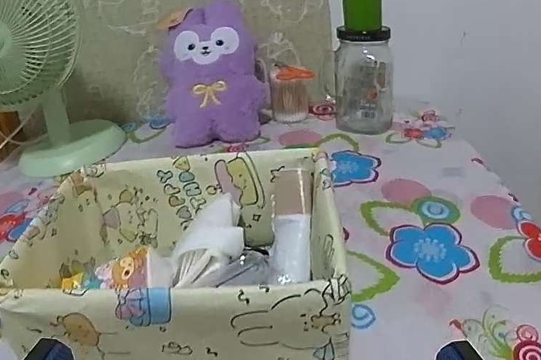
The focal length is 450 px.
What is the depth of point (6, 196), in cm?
53.3
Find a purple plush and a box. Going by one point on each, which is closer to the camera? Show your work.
Purple plush: at (218, 94), depth: about 56.1 cm
Box: at (141, 344), depth: about 21.3 cm
Comparison: 21.3 < 56.1
Closer: box
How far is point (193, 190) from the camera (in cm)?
33.0
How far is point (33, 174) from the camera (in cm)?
57.8
